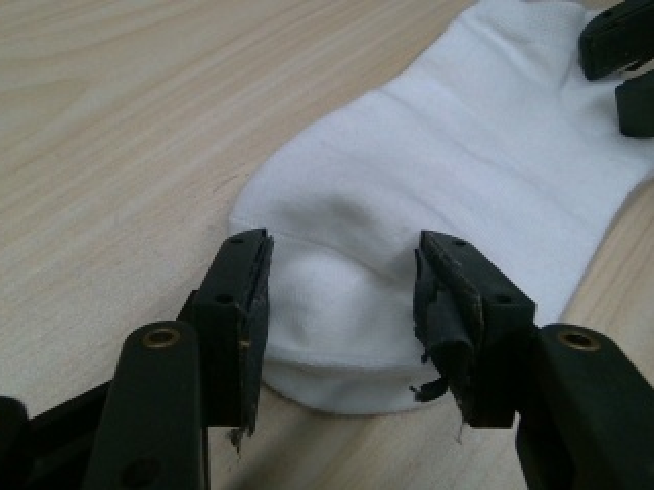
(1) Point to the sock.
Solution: (x=464, y=154)
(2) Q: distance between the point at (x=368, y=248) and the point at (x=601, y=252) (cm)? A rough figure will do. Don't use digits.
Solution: nine centimetres
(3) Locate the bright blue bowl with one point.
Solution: not in the image
